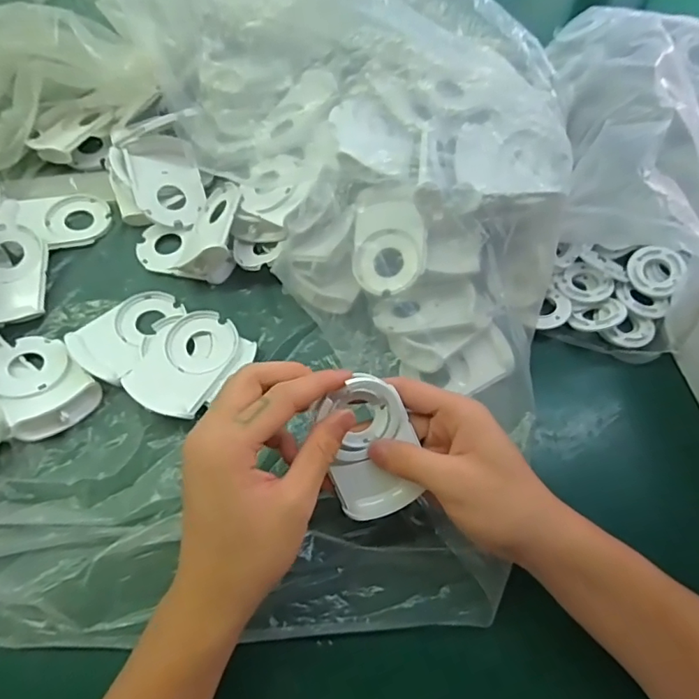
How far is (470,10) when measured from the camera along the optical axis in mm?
423

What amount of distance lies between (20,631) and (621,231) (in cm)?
46.5

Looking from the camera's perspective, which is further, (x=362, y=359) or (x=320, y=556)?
(x=362, y=359)

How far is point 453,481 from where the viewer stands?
27.2 cm

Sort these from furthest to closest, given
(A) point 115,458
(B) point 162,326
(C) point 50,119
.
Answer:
(C) point 50,119, (B) point 162,326, (A) point 115,458

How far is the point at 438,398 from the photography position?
11.86 inches

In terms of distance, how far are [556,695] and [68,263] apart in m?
0.48

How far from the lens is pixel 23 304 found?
1.358 ft

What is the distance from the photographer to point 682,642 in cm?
25.5

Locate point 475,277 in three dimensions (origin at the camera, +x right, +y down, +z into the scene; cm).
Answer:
(9.9, -5.6, 39.6)

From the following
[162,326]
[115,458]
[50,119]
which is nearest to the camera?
[115,458]

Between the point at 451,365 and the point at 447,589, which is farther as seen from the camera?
the point at 451,365

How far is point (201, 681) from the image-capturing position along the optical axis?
25.1 cm

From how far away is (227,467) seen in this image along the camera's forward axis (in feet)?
0.82

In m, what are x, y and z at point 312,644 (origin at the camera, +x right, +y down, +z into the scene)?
(-0.022, 0.179, 0.317)

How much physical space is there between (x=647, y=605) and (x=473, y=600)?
99 millimetres

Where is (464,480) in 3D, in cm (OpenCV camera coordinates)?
(6.1, 6.9, 27.0)

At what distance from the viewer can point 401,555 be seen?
33.2 centimetres

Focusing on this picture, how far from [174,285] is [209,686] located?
29.2 cm

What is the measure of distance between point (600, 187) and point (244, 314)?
0.29m

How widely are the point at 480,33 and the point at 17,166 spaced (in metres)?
0.44

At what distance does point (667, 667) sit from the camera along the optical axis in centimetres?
26.4

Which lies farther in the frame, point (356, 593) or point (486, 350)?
point (486, 350)
